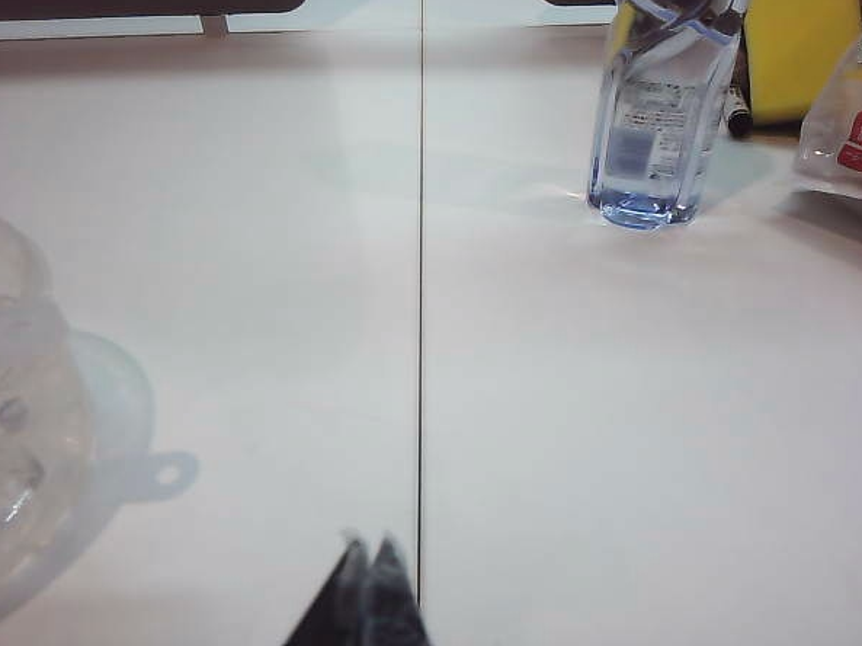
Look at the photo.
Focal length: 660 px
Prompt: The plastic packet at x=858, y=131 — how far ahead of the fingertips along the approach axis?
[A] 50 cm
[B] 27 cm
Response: B

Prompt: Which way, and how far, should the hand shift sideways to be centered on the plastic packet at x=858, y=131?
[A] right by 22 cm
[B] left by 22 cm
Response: A

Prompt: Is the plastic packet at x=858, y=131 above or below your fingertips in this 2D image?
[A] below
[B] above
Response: B

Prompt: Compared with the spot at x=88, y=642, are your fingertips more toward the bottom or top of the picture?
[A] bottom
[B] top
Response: B

